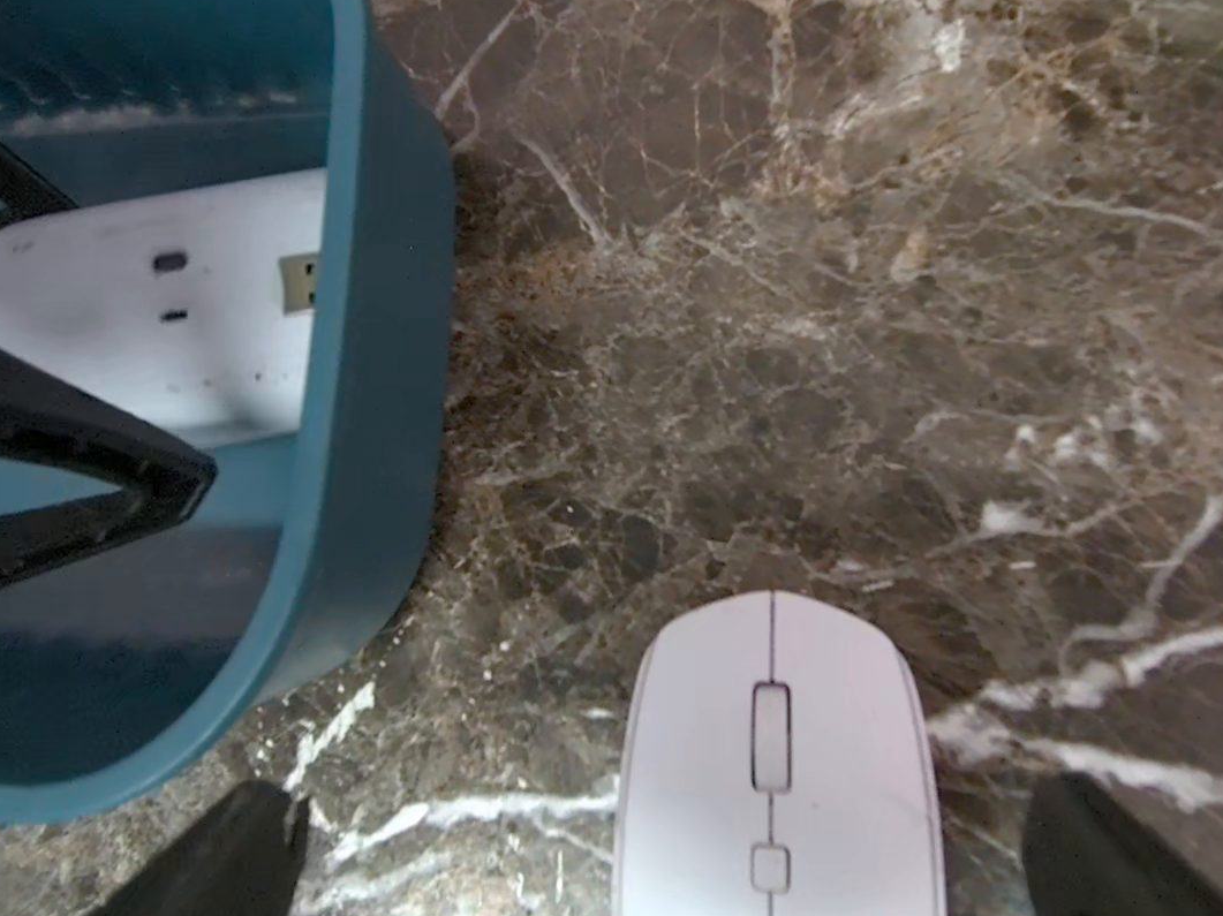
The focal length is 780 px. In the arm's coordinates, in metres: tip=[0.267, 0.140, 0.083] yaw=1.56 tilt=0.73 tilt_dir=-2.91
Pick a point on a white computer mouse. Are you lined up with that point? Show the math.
White computer mouse: pixel (777, 846)
Going straight down, the gripper lands at: (711, 749)
Offset right in the picture ≈ 0.012 m
Offset up in the picture ≈ -0.013 m
Picture right, in the arm's axes = (cos(yaw), sin(yaw)) = (cos(1.56), sin(1.56)) = (0.011, 1.000)
Picture up, in the arm's axes = (-sin(yaw), cos(yaw)) = (-1.000, 0.011)
Move = offset right * picture right + offset up * picture up = 0.012 * (0.011, 1.000) + (-0.013) * (-1.000, 0.011) = (0.013, 0.012) m
Goal = tip + move = (0.267, 0.140) + (0.013, 0.012) = (0.280, 0.152) m
Distance to move = sqrt(0.013^2 + 0.012^2) = 0.018 m
Lined up (within 0.02 m)? 0.018 < 0.02, so yes
